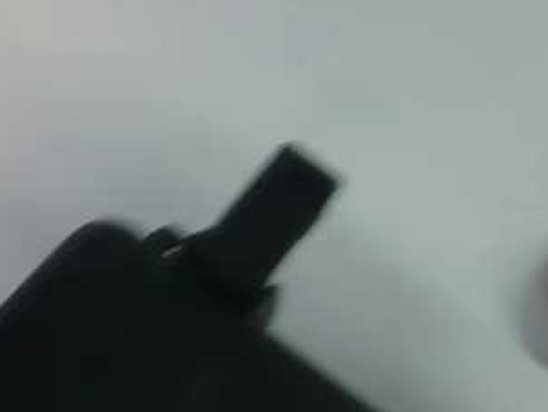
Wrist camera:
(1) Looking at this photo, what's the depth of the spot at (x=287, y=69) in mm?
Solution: 546
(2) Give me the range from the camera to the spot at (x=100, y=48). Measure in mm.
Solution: 540
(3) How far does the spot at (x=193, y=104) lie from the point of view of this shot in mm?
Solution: 535
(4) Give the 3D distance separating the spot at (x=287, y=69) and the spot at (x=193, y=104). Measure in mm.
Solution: 50
